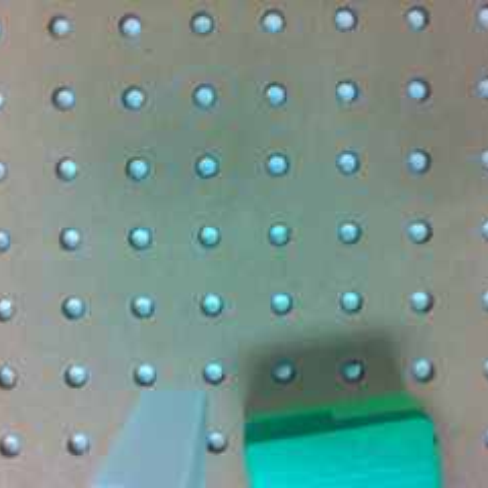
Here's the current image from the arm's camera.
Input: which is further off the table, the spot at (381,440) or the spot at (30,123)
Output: the spot at (381,440)
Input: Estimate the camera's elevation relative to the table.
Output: around 0.216 m
